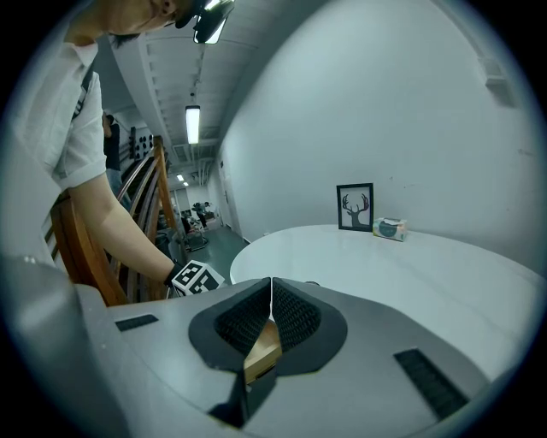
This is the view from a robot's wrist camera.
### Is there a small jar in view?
No

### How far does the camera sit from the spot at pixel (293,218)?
About 1083 mm

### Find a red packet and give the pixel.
Not in this picture

